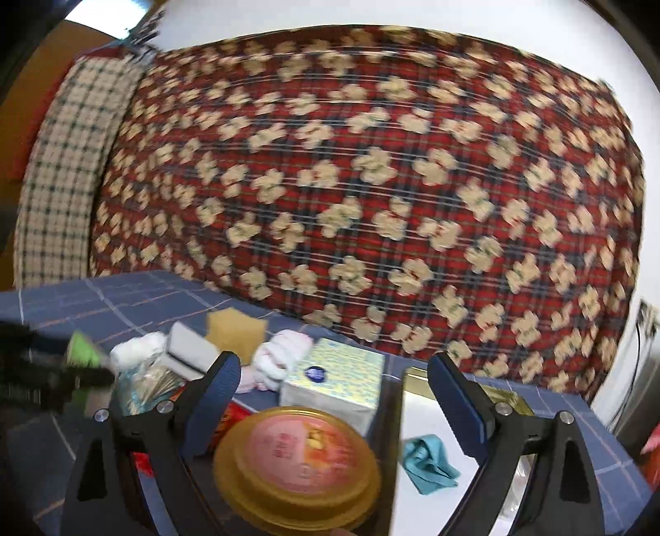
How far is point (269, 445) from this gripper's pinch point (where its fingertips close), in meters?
0.084

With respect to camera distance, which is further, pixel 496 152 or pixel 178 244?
pixel 178 244

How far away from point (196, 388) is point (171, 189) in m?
0.651

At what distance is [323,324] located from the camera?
1.661 ft

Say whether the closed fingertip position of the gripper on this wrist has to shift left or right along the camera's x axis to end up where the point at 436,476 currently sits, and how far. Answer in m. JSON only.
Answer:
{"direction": "right", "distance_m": 0.092}

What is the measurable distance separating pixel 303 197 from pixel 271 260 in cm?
14.1

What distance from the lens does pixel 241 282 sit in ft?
1.740

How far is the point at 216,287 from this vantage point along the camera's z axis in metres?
0.563

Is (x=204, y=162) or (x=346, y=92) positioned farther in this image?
(x=204, y=162)

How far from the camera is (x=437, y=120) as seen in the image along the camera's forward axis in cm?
38.0

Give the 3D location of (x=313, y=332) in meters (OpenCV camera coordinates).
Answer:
(-0.037, 0.091, 0.476)

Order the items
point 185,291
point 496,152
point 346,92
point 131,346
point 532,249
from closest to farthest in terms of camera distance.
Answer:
1. point 131,346
2. point 496,152
3. point 532,249
4. point 346,92
5. point 185,291

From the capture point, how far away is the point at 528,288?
0.396 meters

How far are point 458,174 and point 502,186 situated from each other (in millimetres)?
97

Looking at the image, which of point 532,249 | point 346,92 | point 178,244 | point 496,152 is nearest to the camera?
point 496,152

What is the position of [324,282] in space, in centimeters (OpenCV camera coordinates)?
(-1.6, -0.3, 48.2)

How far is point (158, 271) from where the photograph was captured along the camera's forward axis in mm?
554

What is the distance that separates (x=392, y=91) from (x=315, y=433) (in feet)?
1.895

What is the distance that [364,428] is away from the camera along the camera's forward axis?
217mm

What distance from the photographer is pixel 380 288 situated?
18.18 inches

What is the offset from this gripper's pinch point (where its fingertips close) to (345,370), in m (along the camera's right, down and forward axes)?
(0.012, 0.058, 0.136)

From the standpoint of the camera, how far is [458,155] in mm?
375

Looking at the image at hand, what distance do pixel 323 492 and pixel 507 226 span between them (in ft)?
1.609

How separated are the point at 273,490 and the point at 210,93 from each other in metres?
0.817

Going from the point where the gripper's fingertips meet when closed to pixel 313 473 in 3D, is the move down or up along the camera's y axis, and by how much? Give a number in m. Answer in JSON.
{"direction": "down", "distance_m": 0.081}

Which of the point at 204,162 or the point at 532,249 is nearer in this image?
the point at 532,249

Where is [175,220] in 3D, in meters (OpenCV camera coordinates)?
(-0.411, -0.167, 0.557)
